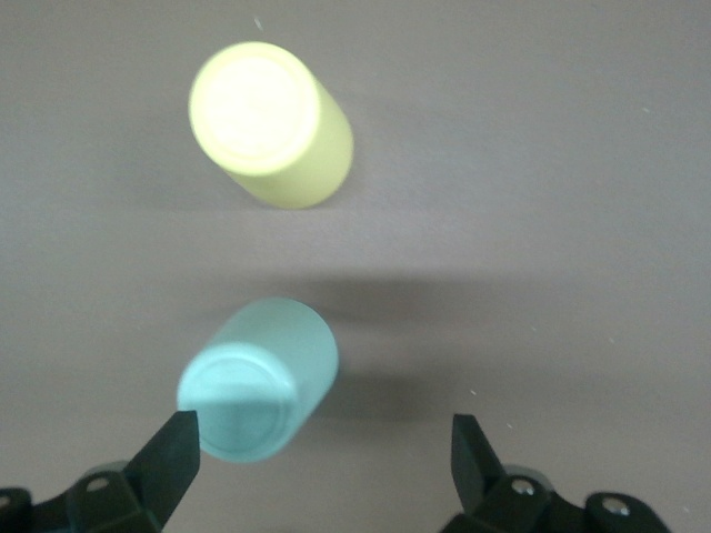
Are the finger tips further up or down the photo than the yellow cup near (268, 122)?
down

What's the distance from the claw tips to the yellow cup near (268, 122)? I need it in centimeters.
12.5

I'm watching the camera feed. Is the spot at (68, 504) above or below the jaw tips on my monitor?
below

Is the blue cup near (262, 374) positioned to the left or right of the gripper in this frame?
left

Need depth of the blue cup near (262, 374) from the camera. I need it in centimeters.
18.5

